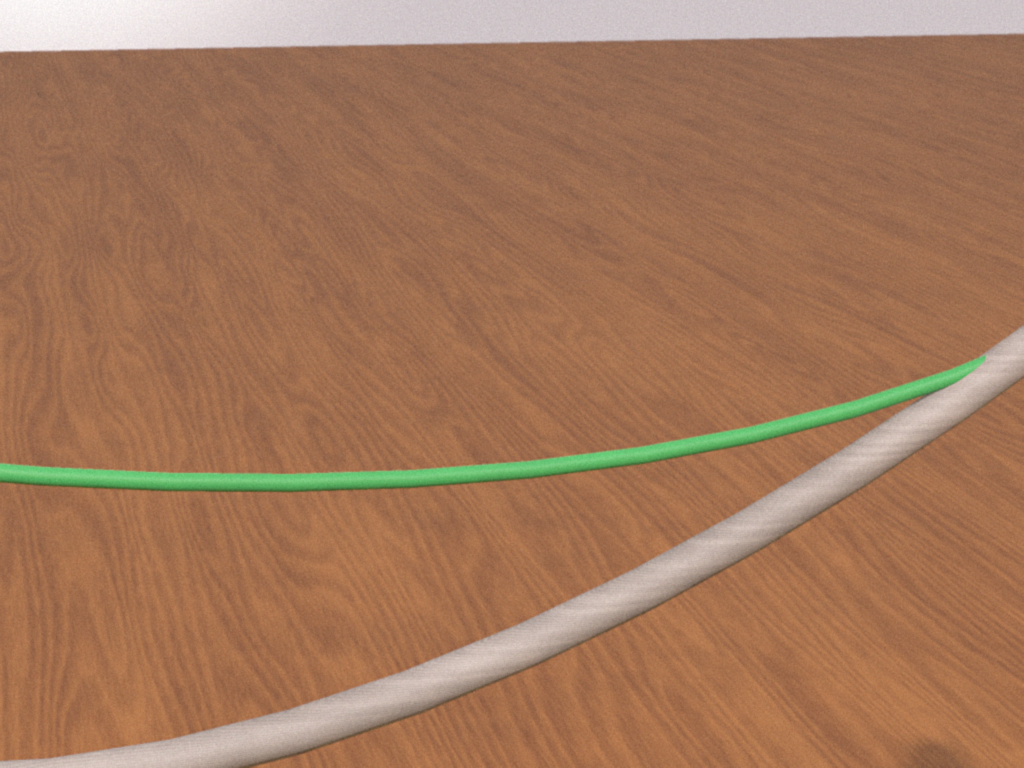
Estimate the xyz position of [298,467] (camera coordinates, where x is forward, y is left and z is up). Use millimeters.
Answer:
(1699, 118, -46)

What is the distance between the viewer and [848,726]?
4.010 ft

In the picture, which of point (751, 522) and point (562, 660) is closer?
point (751, 522)

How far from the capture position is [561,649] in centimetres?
62.2

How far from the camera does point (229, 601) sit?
1416mm

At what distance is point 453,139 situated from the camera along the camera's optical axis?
333.1cm

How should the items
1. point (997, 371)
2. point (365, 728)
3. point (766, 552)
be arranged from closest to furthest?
point (365, 728), point (997, 371), point (766, 552)

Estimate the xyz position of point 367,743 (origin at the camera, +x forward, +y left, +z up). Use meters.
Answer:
(1.202, 0.056, -0.140)

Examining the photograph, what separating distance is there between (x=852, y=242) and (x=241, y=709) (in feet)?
4.54

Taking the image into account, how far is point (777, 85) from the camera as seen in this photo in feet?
12.93

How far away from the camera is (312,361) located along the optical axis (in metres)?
2.02

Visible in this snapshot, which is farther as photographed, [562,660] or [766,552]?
[766,552]

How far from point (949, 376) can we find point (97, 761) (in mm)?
196

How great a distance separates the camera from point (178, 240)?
257.5 centimetres

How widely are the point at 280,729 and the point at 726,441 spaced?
0.358 feet

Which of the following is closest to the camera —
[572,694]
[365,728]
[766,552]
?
[365,728]

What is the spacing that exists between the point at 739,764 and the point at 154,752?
23.89 inches

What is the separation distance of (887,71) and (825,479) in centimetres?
355.3

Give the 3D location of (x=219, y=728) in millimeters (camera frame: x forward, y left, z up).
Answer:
(601, 57, -67)

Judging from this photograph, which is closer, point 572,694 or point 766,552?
point 572,694

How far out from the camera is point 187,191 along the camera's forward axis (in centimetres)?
289.7

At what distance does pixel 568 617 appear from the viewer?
622 mm

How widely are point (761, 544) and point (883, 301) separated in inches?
64.30
